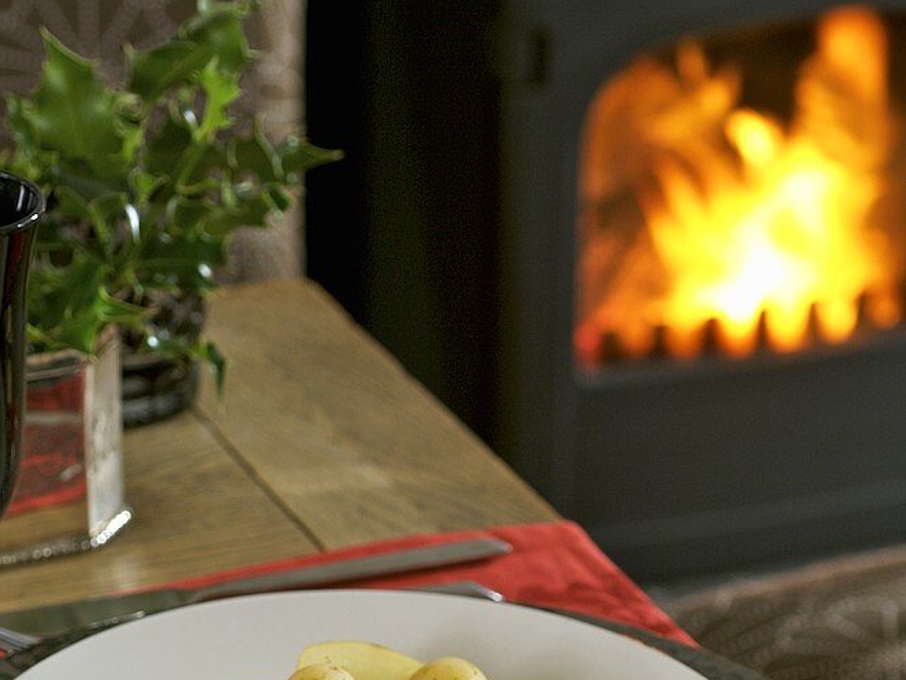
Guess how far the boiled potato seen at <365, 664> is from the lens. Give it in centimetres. 94.9 cm
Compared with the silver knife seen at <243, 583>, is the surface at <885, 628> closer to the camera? no
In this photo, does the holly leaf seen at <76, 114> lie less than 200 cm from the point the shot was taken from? yes
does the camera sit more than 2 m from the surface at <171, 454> no
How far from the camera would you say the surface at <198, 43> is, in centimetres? 116.7 cm
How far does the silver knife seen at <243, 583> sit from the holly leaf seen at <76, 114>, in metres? 0.202 m
